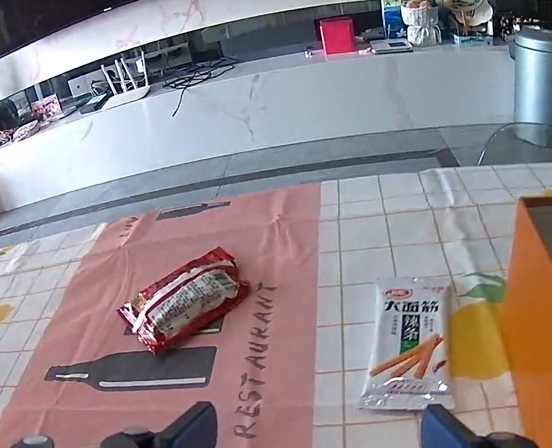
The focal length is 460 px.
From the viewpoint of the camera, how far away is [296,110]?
1.684m

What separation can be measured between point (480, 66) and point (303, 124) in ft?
2.277

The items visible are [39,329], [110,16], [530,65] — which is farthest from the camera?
[110,16]

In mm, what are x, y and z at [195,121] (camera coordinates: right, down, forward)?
(-310, -395, 1726)

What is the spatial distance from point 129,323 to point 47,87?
1.960 meters

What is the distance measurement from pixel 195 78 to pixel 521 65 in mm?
1199

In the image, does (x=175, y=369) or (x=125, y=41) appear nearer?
(x=175, y=369)

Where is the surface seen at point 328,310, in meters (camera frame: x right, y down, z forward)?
(0.044, 0.072, 0.380)

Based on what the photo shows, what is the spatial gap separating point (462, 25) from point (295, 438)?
1.739 m

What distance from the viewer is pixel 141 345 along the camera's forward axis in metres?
0.391

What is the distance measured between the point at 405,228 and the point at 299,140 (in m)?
1.336

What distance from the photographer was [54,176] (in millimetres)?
1872

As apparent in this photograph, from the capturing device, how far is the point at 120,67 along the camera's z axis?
1.826 meters

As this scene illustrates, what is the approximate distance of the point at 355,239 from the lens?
17.75 inches

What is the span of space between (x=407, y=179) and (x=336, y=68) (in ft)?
3.847

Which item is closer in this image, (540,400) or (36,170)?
(540,400)

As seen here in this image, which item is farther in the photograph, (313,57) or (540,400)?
(313,57)

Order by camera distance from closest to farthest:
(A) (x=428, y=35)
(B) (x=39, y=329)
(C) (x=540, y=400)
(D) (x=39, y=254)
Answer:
(C) (x=540, y=400) → (B) (x=39, y=329) → (D) (x=39, y=254) → (A) (x=428, y=35)

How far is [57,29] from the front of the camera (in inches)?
66.25

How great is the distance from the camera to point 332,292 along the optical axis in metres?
0.395

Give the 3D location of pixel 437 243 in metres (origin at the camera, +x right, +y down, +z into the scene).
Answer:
(0.152, 0.016, 0.422)

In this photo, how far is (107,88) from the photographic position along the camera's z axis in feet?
6.173

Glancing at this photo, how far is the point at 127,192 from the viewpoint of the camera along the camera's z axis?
1730mm
